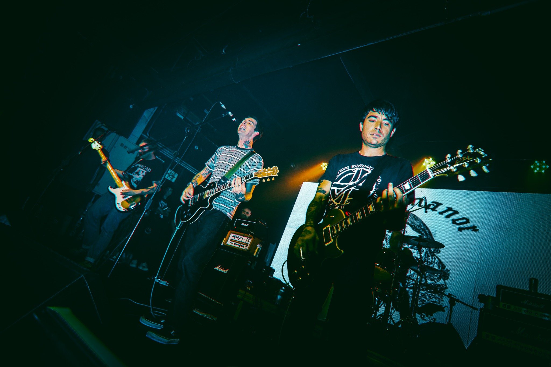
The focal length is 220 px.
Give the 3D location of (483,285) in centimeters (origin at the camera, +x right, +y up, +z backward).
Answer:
(379, -186, -393)

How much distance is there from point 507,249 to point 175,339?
555cm

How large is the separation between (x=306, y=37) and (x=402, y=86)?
2443 mm

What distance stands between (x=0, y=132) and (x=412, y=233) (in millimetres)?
9042

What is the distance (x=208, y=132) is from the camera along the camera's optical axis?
9.26 metres

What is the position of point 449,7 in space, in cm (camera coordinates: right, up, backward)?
(168, 170, -209)

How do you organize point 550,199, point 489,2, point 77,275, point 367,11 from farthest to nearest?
1. point 550,199
2. point 367,11
3. point 489,2
4. point 77,275

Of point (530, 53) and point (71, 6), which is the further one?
point (71, 6)

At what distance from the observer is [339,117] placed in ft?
18.8

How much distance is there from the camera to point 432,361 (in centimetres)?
256

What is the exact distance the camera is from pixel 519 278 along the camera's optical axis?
3.74m

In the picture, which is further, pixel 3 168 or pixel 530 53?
pixel 3 168

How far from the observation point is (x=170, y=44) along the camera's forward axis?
623 centimetres

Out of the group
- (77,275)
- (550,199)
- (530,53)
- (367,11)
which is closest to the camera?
(77,275)

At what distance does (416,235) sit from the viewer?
15.7 feet

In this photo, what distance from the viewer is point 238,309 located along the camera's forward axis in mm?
3275

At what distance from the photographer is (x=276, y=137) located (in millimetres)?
7688

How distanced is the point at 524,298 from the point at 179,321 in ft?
13.5

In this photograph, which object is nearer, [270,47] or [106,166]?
[270,47]

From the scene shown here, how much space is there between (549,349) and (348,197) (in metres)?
2.82

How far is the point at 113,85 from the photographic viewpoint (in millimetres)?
6496

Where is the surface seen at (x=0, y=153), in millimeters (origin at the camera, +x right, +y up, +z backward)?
(-5662, 621, -4449)

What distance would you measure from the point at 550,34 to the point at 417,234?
3753mm
